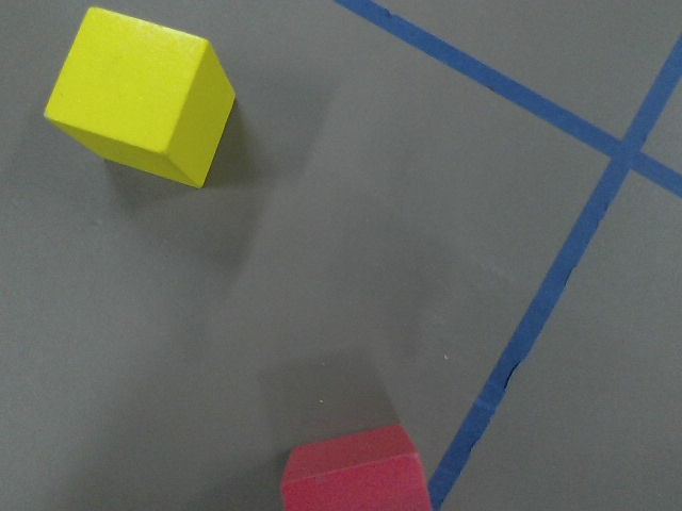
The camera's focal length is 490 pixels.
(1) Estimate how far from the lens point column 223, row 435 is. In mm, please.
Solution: Point column 223, row 435 sits about 222 mm away.
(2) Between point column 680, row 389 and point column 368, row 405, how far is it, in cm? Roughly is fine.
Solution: Around 14 cm, point to point.
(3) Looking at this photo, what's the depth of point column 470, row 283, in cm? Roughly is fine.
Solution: That's 23 cm.
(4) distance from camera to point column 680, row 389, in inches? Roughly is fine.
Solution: The depth is 9 in.
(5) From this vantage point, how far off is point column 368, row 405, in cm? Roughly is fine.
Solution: The camera is 22 cm from point column 368, row 405.
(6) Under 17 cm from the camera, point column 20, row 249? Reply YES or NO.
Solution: NO
